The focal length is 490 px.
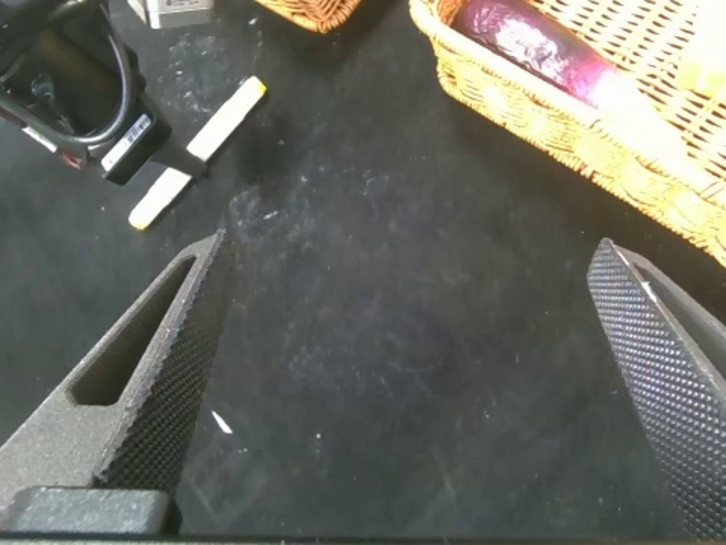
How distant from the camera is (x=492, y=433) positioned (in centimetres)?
27.1

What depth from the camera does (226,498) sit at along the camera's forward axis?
325mm

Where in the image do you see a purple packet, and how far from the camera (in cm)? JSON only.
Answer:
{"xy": [545, 55], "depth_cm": 25.9}

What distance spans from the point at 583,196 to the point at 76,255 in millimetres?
407

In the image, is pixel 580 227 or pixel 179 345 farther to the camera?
pixel 580 227

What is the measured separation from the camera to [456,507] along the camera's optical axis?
26.9 centimetres

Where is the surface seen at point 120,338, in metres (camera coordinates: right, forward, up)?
(-0.046, 0.094, -0.013)

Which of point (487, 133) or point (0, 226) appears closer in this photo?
point (487, 133)

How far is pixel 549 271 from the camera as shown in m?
0.279

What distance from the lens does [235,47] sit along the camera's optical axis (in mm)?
418

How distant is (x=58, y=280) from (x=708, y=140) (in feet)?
1.608

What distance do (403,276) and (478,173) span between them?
3.17 inches

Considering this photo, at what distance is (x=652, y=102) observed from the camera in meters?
0.272

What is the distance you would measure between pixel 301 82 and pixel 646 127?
9.75 inches

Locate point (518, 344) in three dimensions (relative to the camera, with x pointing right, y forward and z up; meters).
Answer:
(0.088, 0.276, -0.041)

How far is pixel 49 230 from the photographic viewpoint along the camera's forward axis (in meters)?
0.452

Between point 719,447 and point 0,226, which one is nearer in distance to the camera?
point 719,447

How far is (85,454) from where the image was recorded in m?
0.072
